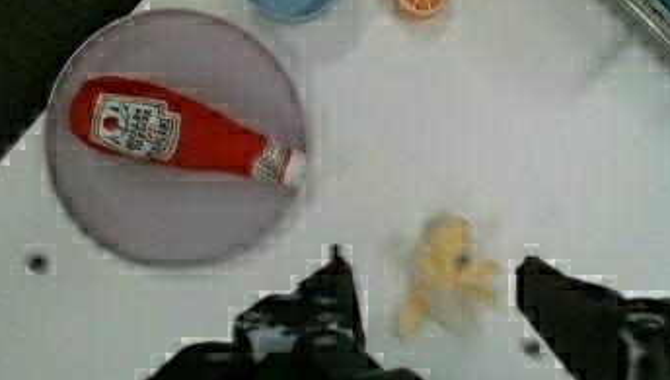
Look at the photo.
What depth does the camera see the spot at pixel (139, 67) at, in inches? About 22.7 inches
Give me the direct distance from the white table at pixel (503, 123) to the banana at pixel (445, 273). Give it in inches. About 6.2 inches
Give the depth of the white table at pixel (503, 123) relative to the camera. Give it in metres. About 0.596 metres
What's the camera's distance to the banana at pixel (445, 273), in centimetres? About 59.5 centimetres
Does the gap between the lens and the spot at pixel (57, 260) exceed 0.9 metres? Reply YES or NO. NO
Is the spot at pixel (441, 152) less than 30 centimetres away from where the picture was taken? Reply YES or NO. NO
